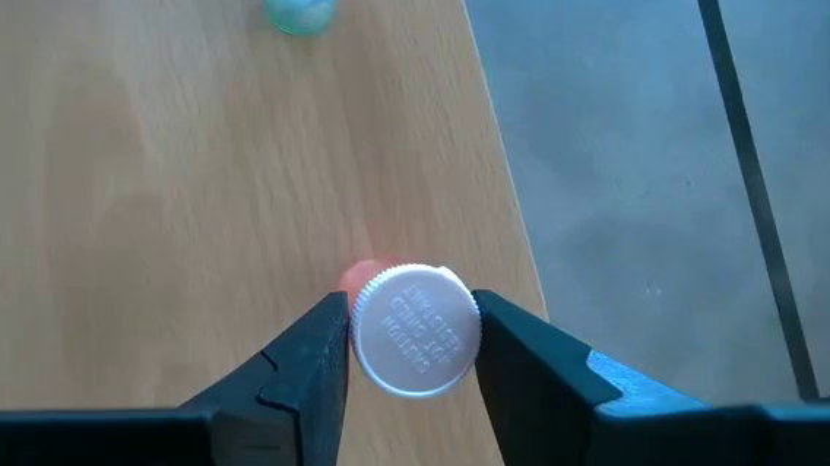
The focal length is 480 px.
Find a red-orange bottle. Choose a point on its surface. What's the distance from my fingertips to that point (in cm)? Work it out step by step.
Where the fingertips would meet: at (418, 309), depth ~ 10.9 cm
Red-orange bottle: at (414, 330), depth ~ 9.6 cm
Forward = object depth - fingertip depth = 9.6 - 10.9 = -1.3 cm
Right of the fingertips ~ -0.2 cm
Down from the fingertips ~ 0.2 cm
Total distance = sqrt(forward**2 + right**2 + down**2) = sqrt((-1.3)**2 + (-0.2)**2 + 0.2**2) = 1.3 cm
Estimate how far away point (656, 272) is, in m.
1.36
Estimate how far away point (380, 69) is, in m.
0.17
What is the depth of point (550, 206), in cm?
128.0
